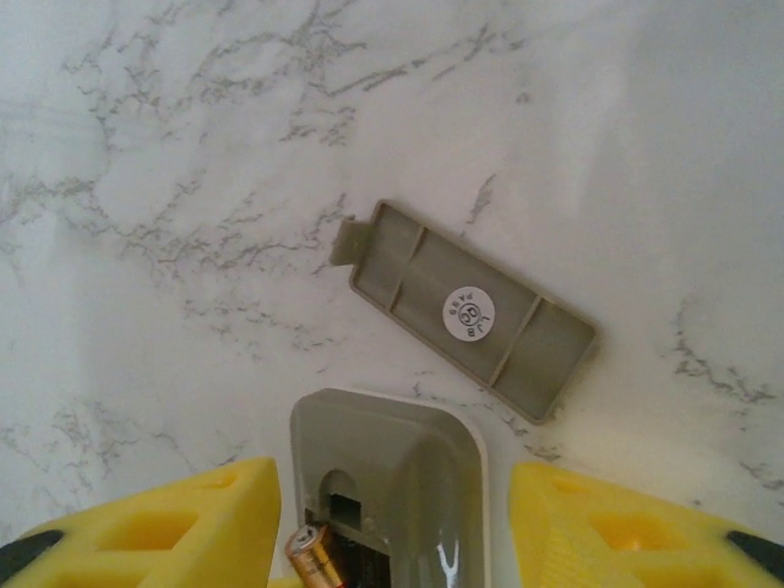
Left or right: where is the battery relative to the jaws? left
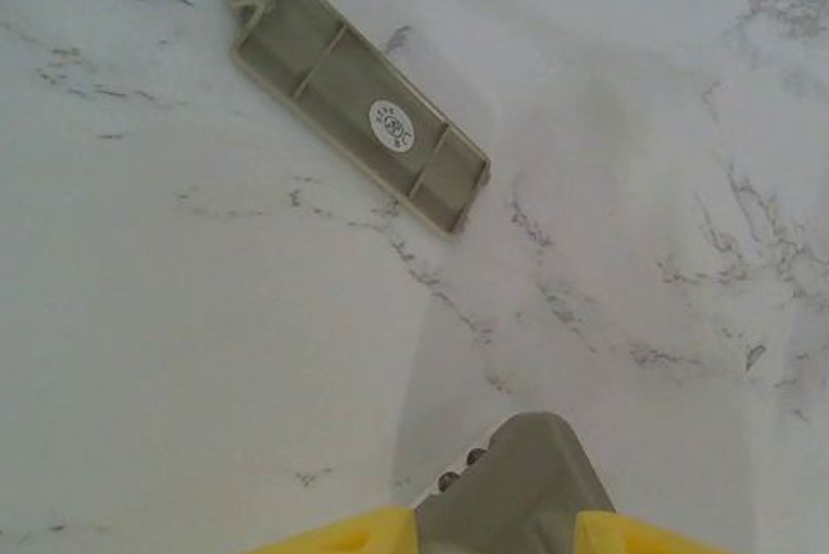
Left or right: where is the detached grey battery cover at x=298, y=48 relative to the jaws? left
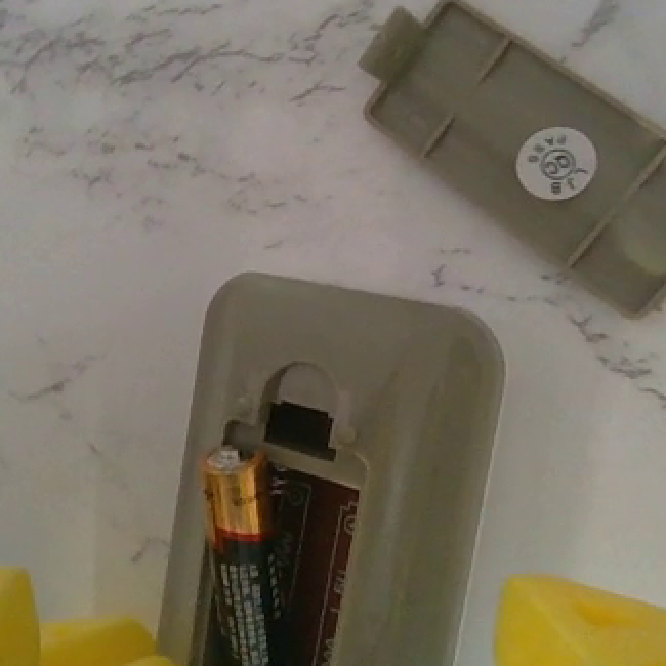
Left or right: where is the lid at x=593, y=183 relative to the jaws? right
